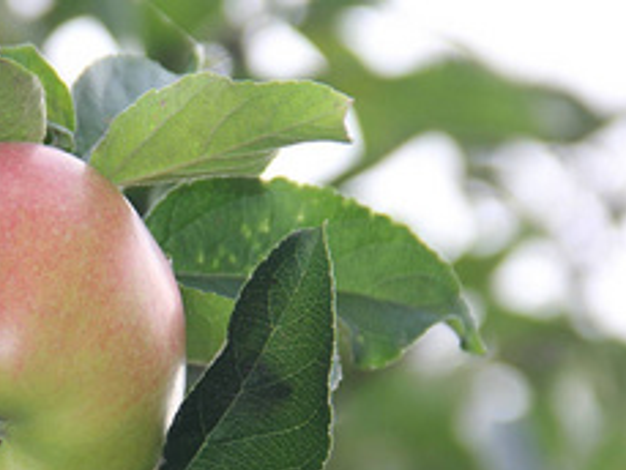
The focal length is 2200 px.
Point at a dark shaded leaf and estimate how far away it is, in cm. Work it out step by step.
Location: (356, 250)
Edges: (157, 206), (474, 321)
Apparent span = √((474 - 157)² + (321 - 206)²) = 337 px
True span ≈ 6.8 cm
Depth = focal length · true span / apparent span = 2200 · 6.8 / 337 = 44.4 cm
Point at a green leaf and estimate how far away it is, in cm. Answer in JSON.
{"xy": [252, 413], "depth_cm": 40.1}
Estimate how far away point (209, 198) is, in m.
0.439
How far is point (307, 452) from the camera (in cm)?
39.7
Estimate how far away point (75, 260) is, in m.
0.379
